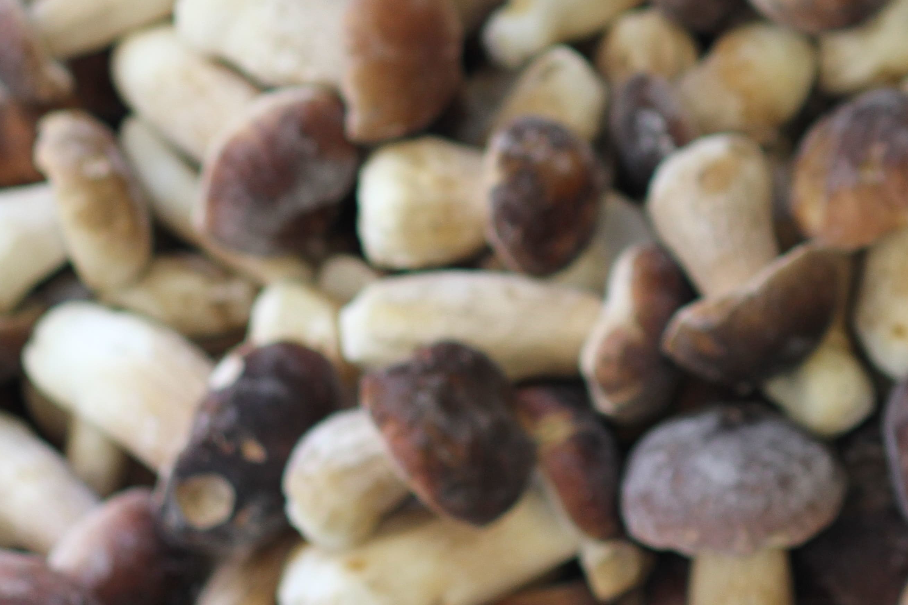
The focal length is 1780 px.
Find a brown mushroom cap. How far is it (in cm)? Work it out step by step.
Location: (728, 482)
Endpoints: (620, 489), (844, 478)
Span in the image = √((844 - 620)² + (489 - 478)²) = 224 px
Actual span ≈ 7.3 cm
Depth = focal length × actual span / span in the image = 1780 × 7.3 / 224 = 58.0 cm
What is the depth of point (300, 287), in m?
0.66
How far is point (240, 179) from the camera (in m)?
0.63
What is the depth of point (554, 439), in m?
0.61
